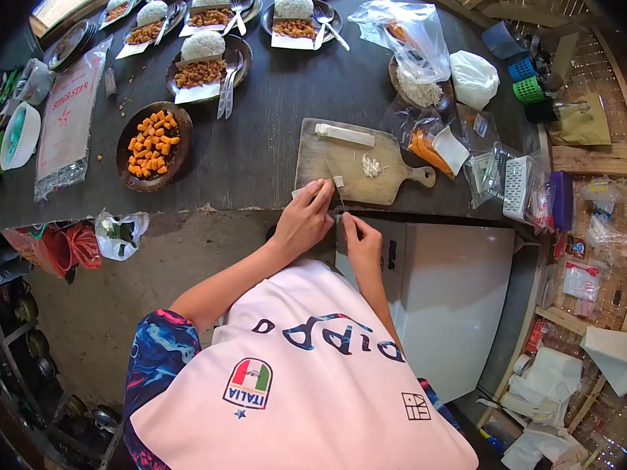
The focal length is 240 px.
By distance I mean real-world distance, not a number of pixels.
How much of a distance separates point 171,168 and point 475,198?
0.732 meters

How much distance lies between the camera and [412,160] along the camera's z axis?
50.3cm

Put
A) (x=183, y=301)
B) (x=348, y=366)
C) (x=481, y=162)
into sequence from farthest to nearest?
(x=481, y=162) > (x=183, y=301) > (x=348, y=366)

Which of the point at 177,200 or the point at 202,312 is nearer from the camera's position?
the point at 202,312

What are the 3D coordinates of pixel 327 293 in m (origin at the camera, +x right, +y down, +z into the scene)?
(0.022, 0.095, 0.387)

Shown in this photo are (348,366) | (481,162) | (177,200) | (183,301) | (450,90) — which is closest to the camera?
(348,366)

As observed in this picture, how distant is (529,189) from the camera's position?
484mm

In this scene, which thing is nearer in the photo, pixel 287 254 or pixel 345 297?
pixel 345 297

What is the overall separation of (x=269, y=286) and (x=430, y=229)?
0.483 meters

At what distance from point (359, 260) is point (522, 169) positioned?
592 mm

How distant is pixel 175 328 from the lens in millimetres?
291

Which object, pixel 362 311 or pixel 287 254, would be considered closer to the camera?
pixel 362 311

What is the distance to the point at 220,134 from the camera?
427mm

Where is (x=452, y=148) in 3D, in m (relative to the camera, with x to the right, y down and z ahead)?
(0.346, -0.222, 0.507)

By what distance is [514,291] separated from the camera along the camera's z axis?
74.9 centimetres

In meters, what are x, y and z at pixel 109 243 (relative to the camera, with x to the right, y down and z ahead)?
(-1.031, 0.028, 0.888)

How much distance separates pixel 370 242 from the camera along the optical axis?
1.373ft

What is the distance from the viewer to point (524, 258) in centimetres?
71.1

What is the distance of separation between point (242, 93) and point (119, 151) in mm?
296

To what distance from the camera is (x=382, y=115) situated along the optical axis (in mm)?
479

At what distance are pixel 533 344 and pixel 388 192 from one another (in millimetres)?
986

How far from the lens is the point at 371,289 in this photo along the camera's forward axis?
0.401 m

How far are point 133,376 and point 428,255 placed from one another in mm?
724
